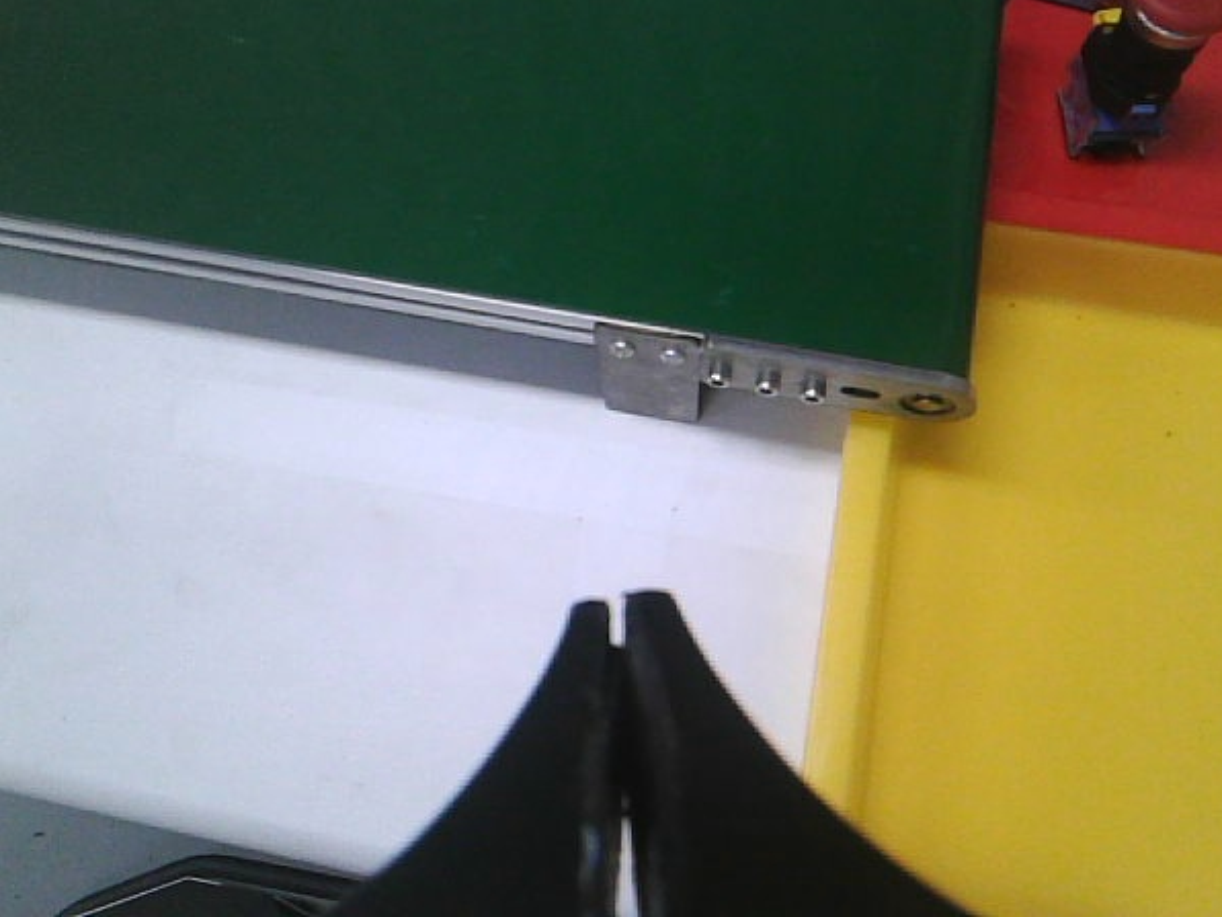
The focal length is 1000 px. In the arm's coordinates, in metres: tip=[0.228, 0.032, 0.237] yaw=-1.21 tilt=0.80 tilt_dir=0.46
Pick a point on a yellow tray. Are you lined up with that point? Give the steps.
Yellow tray: pixel (1073, 612)
Where the gripper would land, going straight down: (706, 795)
Error right in the picture ≈ 0.121 m
Error up in the picture ≈ 0.051 m
Picture right, in the arm's axes = (cos(yaw), sin(yaw)) = (cos(-1.21), sin(-1.21)) = (0.353, -0.936)
Picture up, in the arm's axes = (-sin(yaw), cos(yaw)) = (0.936, 0.353)
Move = error right × picture right + error up × picture up = 0.121 × (0.353, -0.936) + 0.051 × (0.936, 0.353) = (0.090, -0.095) m
Target = tip + move = (0.228, 0.032) + (0.090, -0.095) = (0.318, -0.063) m
Distance to move = √(0.090² + (-0.095)²) = 0.131 m
Lined up (within 0.02 m)? 0.131 ≥ 0.02, so no
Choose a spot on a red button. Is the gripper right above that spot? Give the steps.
Red button: pixel (1165, 17)
Where the gripper would land, going straight down: (706, 795)
Error right in the picture ≈ 0.159 m
Error up in the picture ≈ 0.214 m
Picture right, in the arm's axes = (cos(yaw), sin(yaw)) = (cos(-1.21), sin(-1.21)) = (0.353, -0.936)
Picture up, in the arm's axes = (-sin(yaw), cos(yaw)) = (0.936, 0.353)
Move = error right × picture right + error up × picture up = 0.159 × (0.353, -0.936) + 0.214 × (0.936, 0.353) = (0.256, -0.073) m
Target = tip + move = (0.228, 0.032) + (0.256, -0.073) = (0.484, -0.041) m
Distance to move = √(0.256² + (-0.073)²) = 0.266 m
Lined up (within 0.02 m)? 0.266 ≥ 0.02, so no
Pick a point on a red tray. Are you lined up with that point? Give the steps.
Red tray: pixel (1175, 187)
Where the gripper would land, going straight down: (706, 795)
Error right in the picture ≈ 0.186 m
Error up in the picture ≈ 0.202 m
Picture right, in the arm's axes = (cos(yaw), sin(yaw)) = (cos(-1.21), sin(-1.21)) = (0.353, -0.936)
Picture up, in the arm's axes = (-sin(yaw), cos(yaw)) = (0.936, 0.353)
Move = error right × picture right + error up × picture up = 0.186 × (0.353, -0.936) + 0.202 × (0.936, 0.353) = (0.255, -0.103) m
Target = tip + move = (0.228, 0.032) + (0.255, -0.103) = (0.483, -0.071) m
Distance to move = √(0.255² + (-0.103)²) = 0.275 m
Lined up (within 0.02 m)? 0.275 ≥ 0.02, so no
